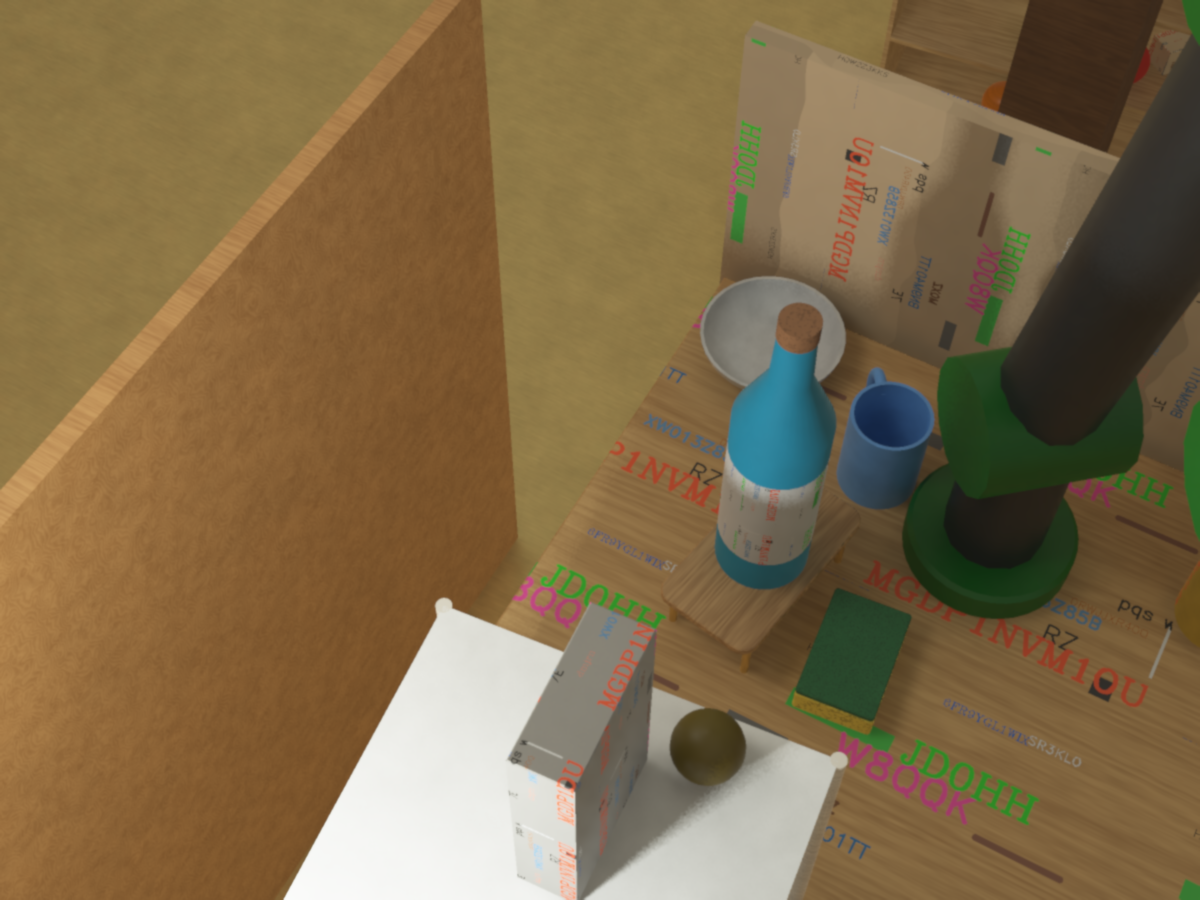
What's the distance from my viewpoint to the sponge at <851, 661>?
1.34 m.
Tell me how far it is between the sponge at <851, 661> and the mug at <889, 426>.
0.23 m.
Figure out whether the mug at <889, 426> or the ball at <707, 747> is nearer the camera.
The ball.
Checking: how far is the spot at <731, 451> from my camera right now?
1.22 m.
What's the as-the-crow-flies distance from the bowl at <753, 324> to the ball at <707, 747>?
0.66 m.
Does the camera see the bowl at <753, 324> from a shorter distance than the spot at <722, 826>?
No.
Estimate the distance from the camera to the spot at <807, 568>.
1.35 m.
